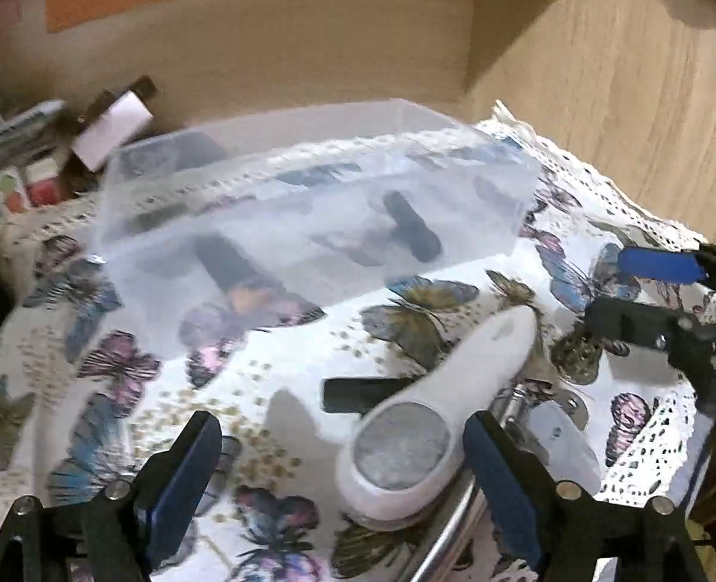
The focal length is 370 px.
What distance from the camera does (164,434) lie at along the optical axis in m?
0.14

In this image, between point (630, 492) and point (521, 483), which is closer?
point (521, 483)

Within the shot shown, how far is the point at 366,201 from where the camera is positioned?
0.550 ft

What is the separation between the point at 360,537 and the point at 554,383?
4.94 inches

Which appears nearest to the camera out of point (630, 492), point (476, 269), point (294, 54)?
point (630, 492)

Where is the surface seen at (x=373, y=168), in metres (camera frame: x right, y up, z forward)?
(0.016, 0.123, 0.351)

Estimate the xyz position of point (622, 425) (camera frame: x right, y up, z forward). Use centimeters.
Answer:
(14.3, -6.8, 14.7)

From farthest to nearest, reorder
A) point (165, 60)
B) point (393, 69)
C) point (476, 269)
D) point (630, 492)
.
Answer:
point (393, 69)
point (165, 60)
point (476, 269)
point (630, 492)

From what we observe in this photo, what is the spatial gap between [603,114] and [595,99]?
1.8cm

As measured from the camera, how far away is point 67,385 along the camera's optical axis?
146 mm

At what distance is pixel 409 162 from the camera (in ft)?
1.09

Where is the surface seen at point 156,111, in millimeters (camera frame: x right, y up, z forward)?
(-204, 191, 302)

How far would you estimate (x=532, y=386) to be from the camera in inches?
6.60

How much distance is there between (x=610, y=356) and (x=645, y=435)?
59 millimetres

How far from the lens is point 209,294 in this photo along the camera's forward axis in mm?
157

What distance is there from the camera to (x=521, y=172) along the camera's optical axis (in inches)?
8.13

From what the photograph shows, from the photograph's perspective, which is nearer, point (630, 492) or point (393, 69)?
point (630, 492)

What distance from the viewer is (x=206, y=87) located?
0.32 metres

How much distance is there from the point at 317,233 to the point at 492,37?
0.44 meters

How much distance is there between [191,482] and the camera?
7.7cm

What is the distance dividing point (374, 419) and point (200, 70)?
1.211ft

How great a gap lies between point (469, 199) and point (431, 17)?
357 mm

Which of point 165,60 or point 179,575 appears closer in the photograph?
point 179,575
